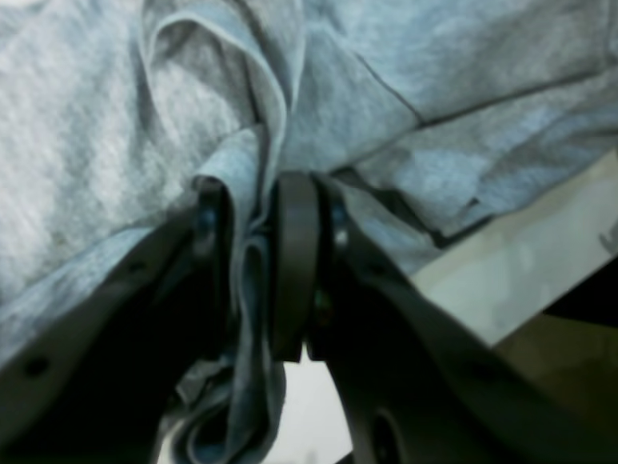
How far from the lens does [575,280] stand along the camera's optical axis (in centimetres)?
26.8

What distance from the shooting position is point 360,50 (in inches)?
7.12

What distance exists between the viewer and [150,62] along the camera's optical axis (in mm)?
153

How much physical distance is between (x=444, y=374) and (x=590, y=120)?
0.199 m

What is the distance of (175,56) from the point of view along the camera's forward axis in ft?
0.514

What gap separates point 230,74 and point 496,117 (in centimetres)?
11.9

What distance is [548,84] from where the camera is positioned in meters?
0.202

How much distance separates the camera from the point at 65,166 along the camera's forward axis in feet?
0.499

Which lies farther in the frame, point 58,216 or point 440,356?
point 58,216

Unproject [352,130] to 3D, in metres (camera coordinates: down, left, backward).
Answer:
(-0.043, -0.018, -0.184)

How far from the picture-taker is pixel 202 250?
91 millimetres

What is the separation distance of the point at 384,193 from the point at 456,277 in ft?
0.248

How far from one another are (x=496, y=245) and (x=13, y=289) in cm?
22.6

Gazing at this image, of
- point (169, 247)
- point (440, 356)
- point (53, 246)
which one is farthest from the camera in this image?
point (53, 246)

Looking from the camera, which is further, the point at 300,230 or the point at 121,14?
the point at 121,14

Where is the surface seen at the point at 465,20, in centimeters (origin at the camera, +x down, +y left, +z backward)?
(-8.6, -6.3, -18.1)

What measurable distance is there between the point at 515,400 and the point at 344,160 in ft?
0.438

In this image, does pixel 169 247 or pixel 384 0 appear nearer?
pixel 169 247

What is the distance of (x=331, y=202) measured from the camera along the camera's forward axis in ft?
0.323

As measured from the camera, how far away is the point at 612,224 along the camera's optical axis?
10.82 inches

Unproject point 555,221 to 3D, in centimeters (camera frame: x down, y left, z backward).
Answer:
(-0.6, -13.7, -25.7)

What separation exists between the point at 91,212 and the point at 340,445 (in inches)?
6.28

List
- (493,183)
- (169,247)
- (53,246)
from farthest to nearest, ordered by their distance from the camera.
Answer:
(493,183) → (53,246) → (169,247)
